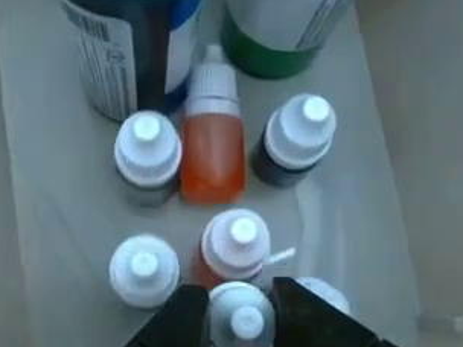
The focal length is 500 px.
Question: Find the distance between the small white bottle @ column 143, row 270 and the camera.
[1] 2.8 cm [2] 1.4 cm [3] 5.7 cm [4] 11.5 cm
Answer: [4]

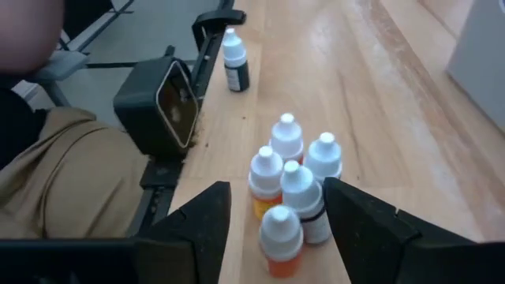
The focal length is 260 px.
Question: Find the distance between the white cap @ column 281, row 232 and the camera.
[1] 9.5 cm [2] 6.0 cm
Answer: [1]

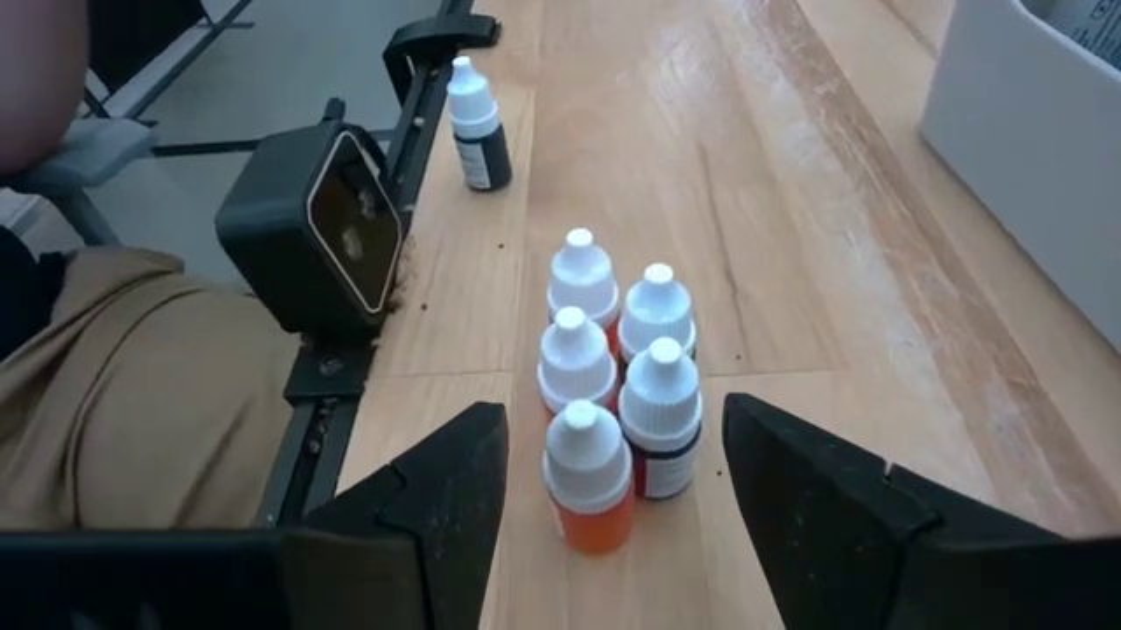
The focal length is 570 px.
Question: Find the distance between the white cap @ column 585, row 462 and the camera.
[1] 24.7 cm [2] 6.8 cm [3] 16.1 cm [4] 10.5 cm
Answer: [4]

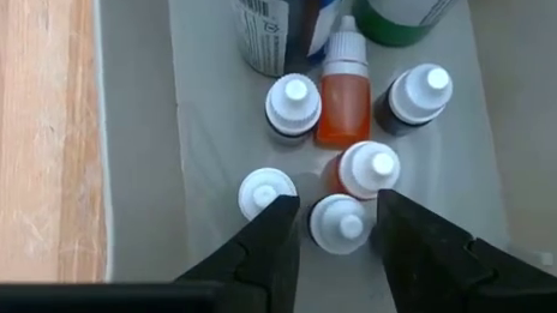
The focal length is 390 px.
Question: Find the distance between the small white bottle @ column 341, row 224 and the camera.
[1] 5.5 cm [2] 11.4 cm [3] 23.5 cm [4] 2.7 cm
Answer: [2]

